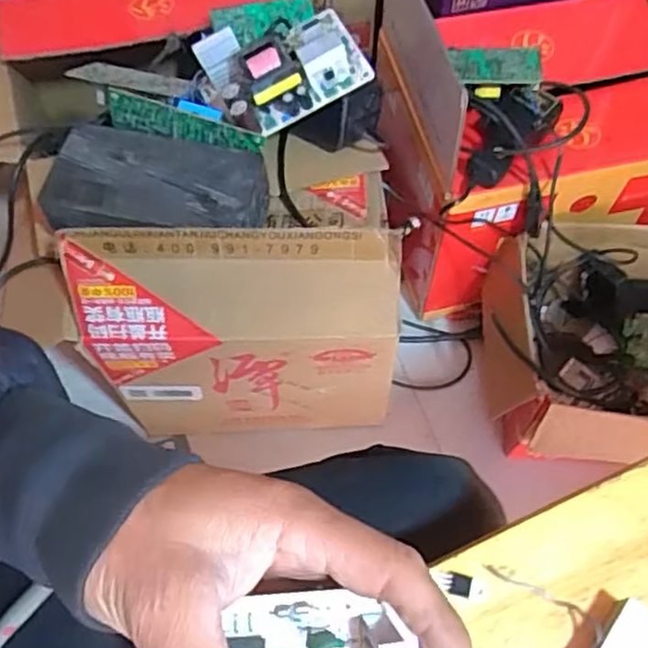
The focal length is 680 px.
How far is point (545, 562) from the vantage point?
31.0 cm

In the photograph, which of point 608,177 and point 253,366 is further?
point 608,177

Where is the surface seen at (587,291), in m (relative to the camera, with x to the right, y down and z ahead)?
(0.363, -0.044, 0.920)

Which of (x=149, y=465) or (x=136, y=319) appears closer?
(x=149, y=465)

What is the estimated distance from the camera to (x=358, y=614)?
241 mm

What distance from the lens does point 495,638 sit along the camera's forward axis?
297 millimetres

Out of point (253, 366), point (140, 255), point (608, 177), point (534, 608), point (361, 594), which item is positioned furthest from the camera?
point (608, 177)

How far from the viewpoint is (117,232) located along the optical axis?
24.40 inches

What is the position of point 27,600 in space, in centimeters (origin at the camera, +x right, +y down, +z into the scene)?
(-15.8, 14.8, 36.8)

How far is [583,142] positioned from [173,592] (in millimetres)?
753

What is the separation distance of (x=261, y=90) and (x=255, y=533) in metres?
0.548

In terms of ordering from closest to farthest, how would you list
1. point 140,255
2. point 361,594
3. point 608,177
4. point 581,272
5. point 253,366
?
point 361,594 → point 140,255 → point 253,366 → point 608,177 → point 581,272

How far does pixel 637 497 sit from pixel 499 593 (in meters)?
0.086

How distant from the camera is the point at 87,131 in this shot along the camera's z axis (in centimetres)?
67.7

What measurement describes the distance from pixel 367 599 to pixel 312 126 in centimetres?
59.8

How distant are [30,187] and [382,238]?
418 mm

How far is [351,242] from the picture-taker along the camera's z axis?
0.614m

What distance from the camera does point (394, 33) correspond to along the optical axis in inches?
32.96

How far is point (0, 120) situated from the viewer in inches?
30.91

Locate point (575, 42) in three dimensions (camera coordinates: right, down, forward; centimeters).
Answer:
(34.3, -38.1, 92.4)

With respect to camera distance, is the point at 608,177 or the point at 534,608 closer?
the point at 534,608

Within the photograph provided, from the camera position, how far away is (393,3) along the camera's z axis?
81.2 cm

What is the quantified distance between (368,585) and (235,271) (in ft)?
1.437
